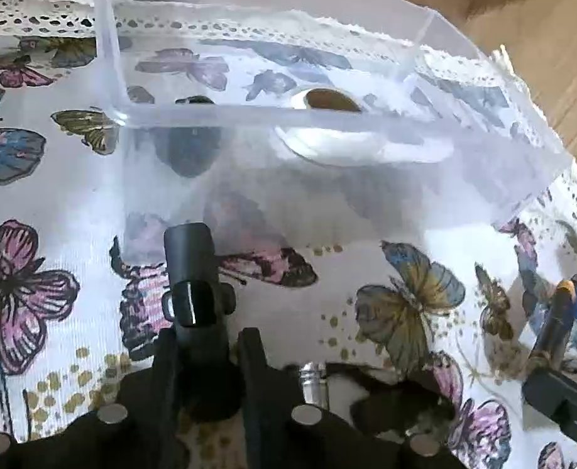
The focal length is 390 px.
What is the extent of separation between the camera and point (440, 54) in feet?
0.885

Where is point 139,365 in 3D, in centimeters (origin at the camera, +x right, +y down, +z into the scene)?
(-4.6, 4.2, 11.1)

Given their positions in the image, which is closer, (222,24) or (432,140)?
(432,140)

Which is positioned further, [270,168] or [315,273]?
[315,273]

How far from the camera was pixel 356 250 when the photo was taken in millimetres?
177

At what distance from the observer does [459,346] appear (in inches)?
6.77

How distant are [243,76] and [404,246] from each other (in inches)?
5.47

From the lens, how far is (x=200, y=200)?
110 millimetres

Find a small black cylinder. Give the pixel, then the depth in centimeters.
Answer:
[190,277], 10.9 centimeters

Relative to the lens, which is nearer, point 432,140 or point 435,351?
point 432,140

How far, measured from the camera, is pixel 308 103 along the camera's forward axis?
16.2 centimetres

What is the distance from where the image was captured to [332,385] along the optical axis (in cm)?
13.6

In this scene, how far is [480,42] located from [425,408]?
1.468 feet

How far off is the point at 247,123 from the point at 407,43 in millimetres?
282

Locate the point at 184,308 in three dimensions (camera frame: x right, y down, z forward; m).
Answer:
(-0.029, 0.021, 0.107)

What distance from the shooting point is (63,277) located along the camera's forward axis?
0.376 ft

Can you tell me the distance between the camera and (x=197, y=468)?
0.334 ft

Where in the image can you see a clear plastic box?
(336, 120)

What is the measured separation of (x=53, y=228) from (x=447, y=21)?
0.302 metres
